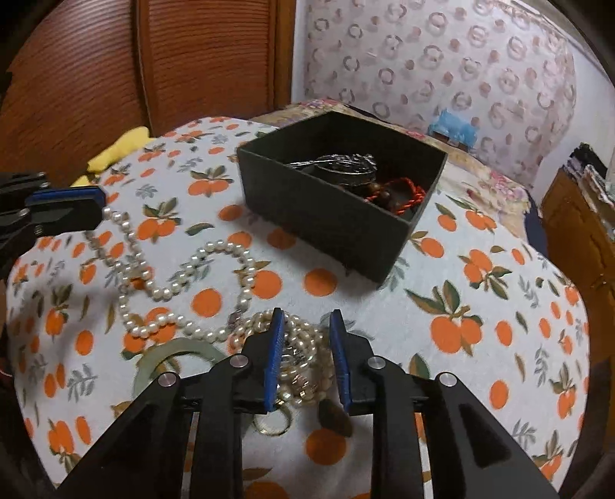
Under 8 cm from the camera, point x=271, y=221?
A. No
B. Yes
A
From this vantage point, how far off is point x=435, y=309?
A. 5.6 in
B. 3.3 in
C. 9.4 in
A
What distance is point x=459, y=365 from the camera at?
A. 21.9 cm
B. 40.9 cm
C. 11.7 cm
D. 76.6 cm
C
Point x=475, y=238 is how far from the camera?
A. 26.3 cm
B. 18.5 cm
B
